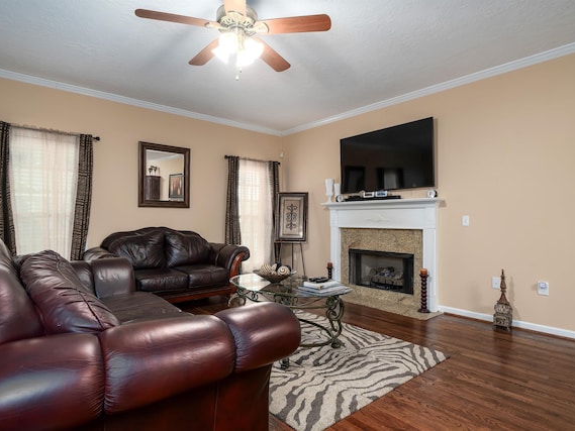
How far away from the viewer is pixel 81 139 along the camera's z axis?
417 centimetres

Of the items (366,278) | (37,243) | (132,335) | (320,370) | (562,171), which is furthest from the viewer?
(366,278)

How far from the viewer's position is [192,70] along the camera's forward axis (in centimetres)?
366

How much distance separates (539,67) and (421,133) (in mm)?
1282

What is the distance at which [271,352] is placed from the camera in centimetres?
132

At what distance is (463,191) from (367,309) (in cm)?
183

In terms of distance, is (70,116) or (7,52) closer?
(7,52)

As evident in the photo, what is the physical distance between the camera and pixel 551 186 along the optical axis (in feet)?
10.6

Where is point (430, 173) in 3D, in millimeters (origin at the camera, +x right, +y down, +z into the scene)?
(1780, -525, 4123)

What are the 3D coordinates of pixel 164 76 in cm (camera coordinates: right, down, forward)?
(-141, -159, 383)

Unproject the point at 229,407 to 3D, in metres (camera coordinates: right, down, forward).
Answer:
(-0.23, 0.78, 1.35)

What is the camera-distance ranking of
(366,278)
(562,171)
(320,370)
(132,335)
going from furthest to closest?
(366,278), (562,171), (320,370), (132,335)

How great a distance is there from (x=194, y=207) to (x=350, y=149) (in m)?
2.55

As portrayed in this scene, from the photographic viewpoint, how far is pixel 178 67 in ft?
11.8

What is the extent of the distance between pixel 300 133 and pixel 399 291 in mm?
3190

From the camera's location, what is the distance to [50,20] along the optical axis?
9.07 ft

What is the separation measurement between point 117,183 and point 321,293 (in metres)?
3.29

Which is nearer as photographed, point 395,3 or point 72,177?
point 395,3

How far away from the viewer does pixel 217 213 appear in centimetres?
543

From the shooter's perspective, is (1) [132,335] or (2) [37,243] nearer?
(1) [132,335]

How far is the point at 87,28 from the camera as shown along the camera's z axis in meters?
2.87

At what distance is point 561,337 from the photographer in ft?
10.3

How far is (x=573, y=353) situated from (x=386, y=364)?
1.64 m
